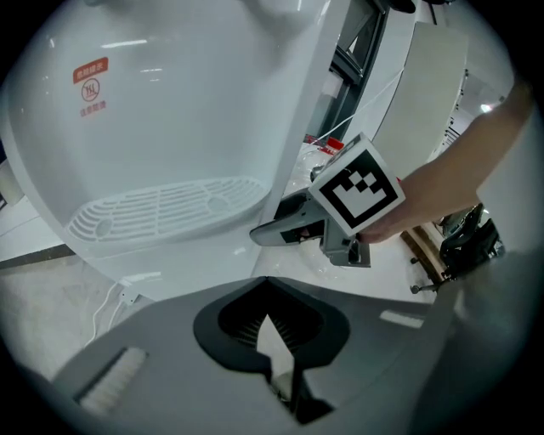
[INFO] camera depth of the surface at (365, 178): 3.4 in
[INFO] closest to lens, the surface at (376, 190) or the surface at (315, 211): the surface at (376, 190)
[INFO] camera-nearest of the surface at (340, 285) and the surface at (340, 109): the surface at (340, 285)
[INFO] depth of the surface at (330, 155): 16.5 in
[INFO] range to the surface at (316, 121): 40.7 in
